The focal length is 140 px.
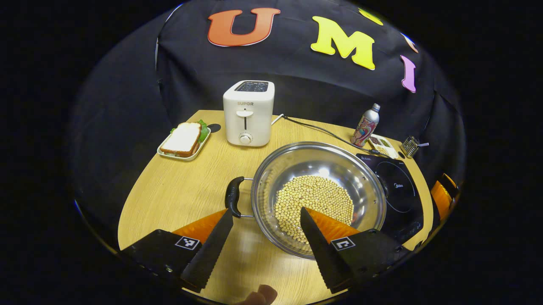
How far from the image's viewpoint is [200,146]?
0.35m

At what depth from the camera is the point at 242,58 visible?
41.9 centimetres

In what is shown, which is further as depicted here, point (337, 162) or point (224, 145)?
point (224, 145)

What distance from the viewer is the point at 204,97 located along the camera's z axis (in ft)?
1.76

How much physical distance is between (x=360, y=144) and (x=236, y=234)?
497 millimetres

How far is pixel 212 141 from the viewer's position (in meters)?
0.38

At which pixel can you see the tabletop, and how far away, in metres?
(186,186), 0.260 metres

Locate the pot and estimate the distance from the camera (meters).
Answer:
(318, 197), 0.268 meters

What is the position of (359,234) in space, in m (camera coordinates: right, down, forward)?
(0.069, 0.070, 0.071)

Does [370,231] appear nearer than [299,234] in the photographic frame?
Yes

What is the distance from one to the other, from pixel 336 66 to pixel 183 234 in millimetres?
751

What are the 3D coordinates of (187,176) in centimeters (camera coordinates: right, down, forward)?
(-20.1, 5.7, 28.2)

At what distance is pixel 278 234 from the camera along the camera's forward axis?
197 millimetres

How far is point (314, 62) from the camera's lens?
17.09 inches

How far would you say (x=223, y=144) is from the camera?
14.85 inches

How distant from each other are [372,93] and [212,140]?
2.554ft

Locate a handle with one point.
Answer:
[233,197]

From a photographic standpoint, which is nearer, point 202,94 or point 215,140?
point 215,140

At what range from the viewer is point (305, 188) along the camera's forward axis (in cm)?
28.2

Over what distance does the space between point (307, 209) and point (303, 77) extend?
58.0cm
